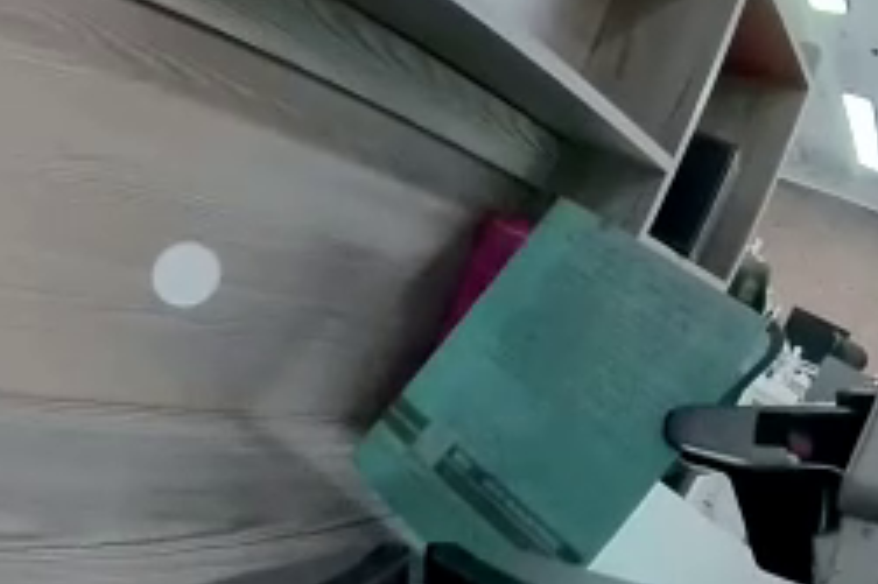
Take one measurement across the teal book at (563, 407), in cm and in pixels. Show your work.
Actual span: about 16.7 cm
Endpoints: (462, 324), (653, 482)
Apparent span = sqrt((653 - 462)^2 + (482 - 324)^2) = 248 px
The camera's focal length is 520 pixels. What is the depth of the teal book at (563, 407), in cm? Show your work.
Distance from the camera = focal length * actual span / apparent span = 520 * 16.7 / 248 = 35.0 cm
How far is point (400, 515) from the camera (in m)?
0.355
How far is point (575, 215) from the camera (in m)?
0.371
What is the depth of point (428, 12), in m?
0.281
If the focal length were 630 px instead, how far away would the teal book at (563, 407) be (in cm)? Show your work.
Distance from the camera = focal length * actual span / apparent span = 630 * 16.7 / 248 = 42.4 cm
